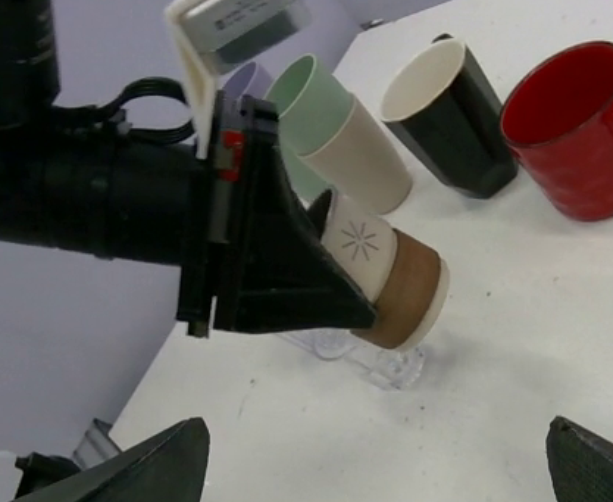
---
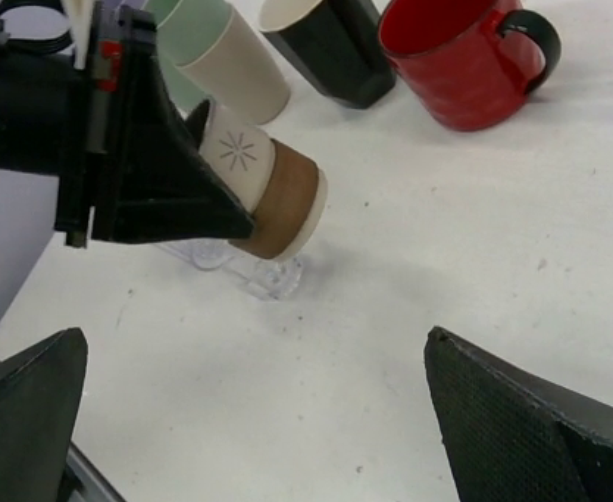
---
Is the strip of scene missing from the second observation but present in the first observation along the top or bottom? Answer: top
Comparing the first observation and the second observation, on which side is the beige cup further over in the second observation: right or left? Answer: left
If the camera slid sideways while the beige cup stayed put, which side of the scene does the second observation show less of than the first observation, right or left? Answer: left
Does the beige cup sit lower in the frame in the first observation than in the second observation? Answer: yes
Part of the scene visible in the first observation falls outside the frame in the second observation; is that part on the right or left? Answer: left
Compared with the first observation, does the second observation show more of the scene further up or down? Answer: down
